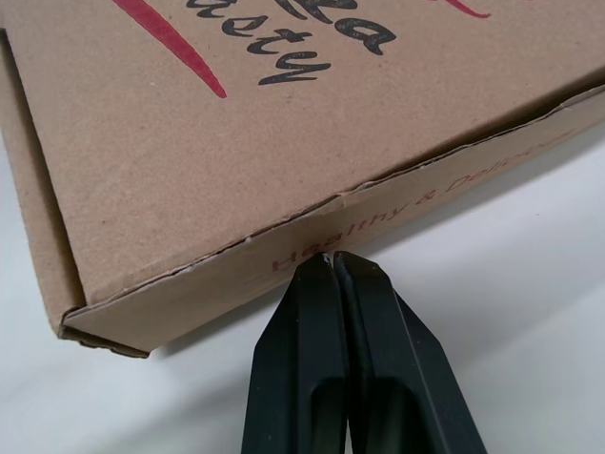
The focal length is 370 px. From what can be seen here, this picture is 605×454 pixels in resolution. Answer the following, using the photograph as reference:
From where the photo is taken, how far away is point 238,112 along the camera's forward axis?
87 mm

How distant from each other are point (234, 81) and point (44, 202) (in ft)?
0.167

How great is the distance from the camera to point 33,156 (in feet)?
0.282

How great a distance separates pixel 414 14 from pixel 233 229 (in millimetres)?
82

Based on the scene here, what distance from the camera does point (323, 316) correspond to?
65mm

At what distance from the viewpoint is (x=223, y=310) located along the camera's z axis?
0.321 ft

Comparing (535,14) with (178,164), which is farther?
(535,14)

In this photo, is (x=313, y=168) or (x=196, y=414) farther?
(x=196, y=414)

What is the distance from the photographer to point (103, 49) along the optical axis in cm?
10.0

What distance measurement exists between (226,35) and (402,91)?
0.050m

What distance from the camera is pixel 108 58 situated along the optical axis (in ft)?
0.322

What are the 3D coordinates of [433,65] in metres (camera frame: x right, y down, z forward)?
(0.033, -0.040, 0.093)

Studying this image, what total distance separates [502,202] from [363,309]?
0.095m

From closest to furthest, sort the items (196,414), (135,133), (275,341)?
(275,341), (135,133), (196,414)

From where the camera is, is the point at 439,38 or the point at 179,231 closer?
the point at 179,231

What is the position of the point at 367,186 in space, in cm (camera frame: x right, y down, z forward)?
(1.3, -0.8, 7.6)

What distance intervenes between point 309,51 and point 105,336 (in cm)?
8.3

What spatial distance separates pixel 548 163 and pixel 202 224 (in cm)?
13.4

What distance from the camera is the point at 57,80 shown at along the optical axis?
0.095 m

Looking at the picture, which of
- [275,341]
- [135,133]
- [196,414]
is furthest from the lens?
[196,414]

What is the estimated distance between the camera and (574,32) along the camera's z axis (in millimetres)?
99

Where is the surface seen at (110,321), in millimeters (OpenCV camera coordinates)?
(-37, 18, 71)

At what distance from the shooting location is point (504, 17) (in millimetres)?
102
